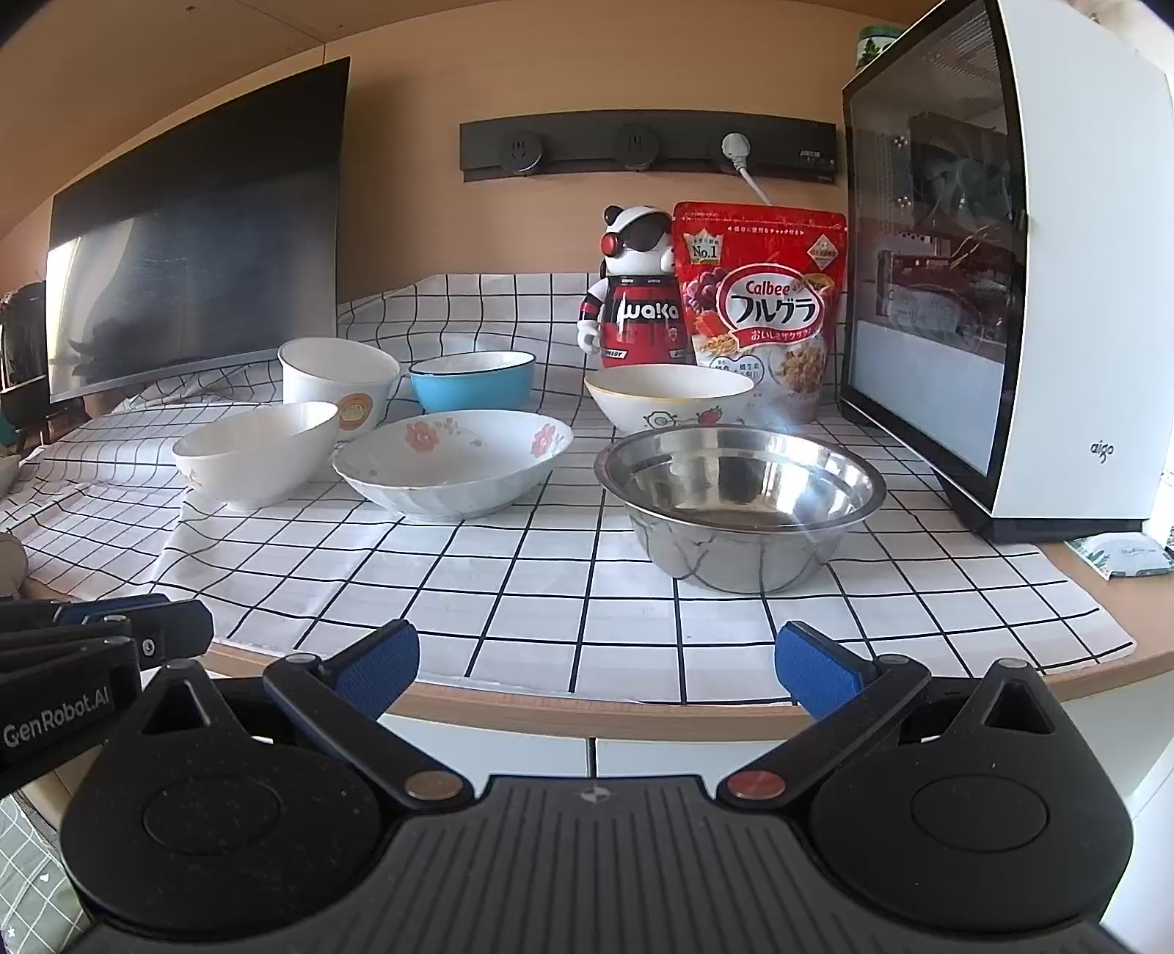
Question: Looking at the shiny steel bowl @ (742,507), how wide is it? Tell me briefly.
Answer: Best guess: 13.4 cm.

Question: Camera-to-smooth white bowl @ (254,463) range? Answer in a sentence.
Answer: It's 36.9 cm away.

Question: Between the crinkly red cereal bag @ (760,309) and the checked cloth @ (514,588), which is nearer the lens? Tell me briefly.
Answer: The checked cloth, by the look of it.

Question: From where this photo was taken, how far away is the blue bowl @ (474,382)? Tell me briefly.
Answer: Approximately 52.5 cm.

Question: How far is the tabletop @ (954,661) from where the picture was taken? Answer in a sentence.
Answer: The depth is 22.3 cm.

